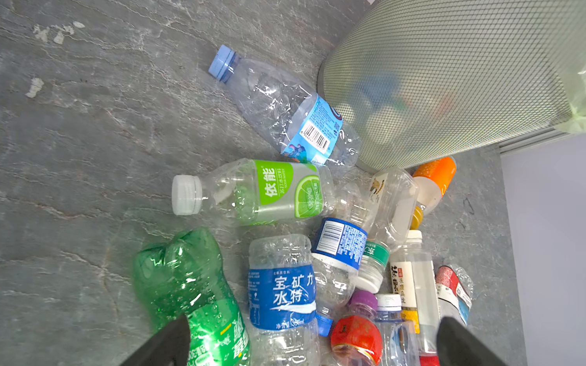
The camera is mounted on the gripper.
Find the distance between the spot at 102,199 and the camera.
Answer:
0.227m
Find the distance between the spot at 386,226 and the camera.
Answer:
0.333m
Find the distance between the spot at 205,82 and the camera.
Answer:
0.304m
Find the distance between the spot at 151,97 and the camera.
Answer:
0.268m
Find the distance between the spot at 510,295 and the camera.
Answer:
0.602m
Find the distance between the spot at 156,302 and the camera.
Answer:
0.187m
